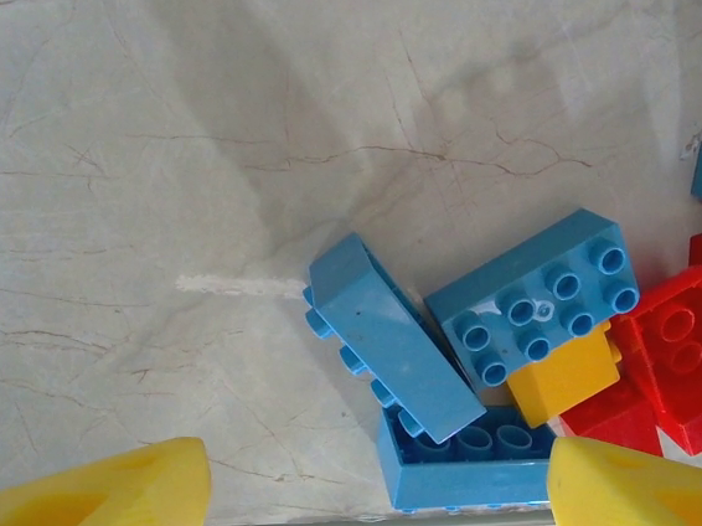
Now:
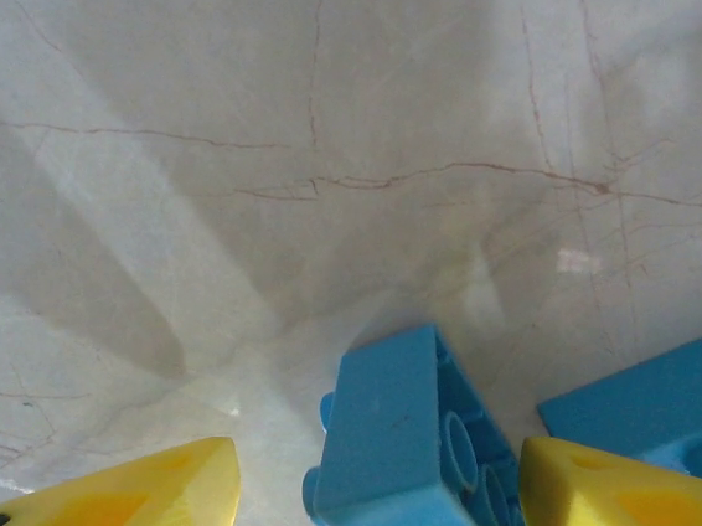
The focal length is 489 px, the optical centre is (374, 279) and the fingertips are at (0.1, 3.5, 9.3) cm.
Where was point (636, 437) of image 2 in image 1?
[475, 297]
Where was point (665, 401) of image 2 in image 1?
[492, 278]
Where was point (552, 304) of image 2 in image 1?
[427, 227]
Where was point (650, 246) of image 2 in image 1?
[474, 189]
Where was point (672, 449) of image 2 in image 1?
[491, 298]
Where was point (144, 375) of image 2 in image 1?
[188, 287]
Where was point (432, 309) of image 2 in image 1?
[360, 232]
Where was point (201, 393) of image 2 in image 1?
[224, 298]
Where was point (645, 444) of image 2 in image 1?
[479, 299]
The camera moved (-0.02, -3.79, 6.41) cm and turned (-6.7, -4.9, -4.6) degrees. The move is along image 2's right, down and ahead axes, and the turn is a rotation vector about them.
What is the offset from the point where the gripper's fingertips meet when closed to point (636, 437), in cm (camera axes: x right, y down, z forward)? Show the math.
Same point in image 1: (475, 297)
Lens distortion: small
Without the rotation = (475, 297) rotated by (6.7, 4.9, 4.6) degrees = (520, 249)
Shift in y = 249 - 437 = -188 px
Pixels from centre = 249 - 279 = -30 px
Depth = (focal length · move down - pixels from centre · move ahead) / shift = (489 · (-3.79) - (-30) · 6.41) / (-188) = (-1853.31 - (-192.3)) / (-188) = -1661.01 / (-188) = 8.8 cm
Right of the camera = (x - centre x) · depth / focal length = (636 - 374) · 8.8 / 489 = 4.7 cm
Down from the camera = (y - centre y) · depth / focal length = (437 - 279) · 8.8 / 489 = 2.8 cm
From the fingertips = (right, down, depth) - fingertips = (4.7, 2.8, 8.8) - (0.1, 3.5, 9.3) = (4.6, -0.7, -0.5) cm
Is that point where the fingertips would close? maybe
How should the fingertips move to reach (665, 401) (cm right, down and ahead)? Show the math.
Same point in image 1: (492, 278)
Lens distortion: small
Without the rotation = (492, 278) rotated by (6.7, 4.9, 4.6) degrees = (540, 231)
Shift in y = 231 - 401 = -170 px
Pixels from centre = 231 - 279 = -48 px
Depth = (focal length · move down - pixels from centre · move ahead) / shift = (489 · (-3.79) - (-48) · 6.41) / (-170) = (-1853.31 - (-307.68)) / (-170) = -1545.63 / (-170) = 9.1 cm
Right of the camera = (x - centre x) · depth / focal length = (665 - 374) · 9.1 / 489 = 5.4 cm
Down from the camera = (y - centre y) · depth / focal length = (401 - 279) · 9.1 / 489 = 2.3 cm
From the fingertips = (right, down, depth) - fingertips = (5.4, 2.3, 9.1) - (0.1, 3.5, 9.3) = (5.3, -1.2, -0.2) cm
Is that point where the fingertips would close? no
